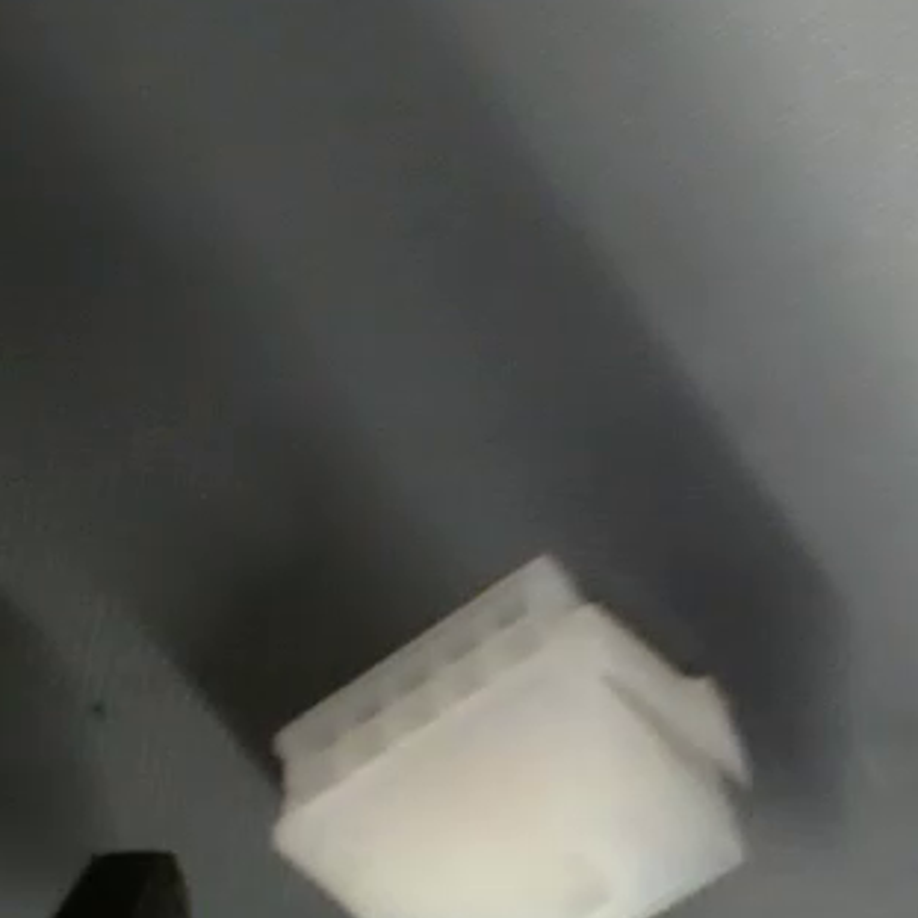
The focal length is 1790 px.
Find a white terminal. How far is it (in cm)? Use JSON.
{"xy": [506, 798], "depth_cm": 12.6}
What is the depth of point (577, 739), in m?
0.125
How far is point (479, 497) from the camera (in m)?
0.123
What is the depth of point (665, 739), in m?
0.129
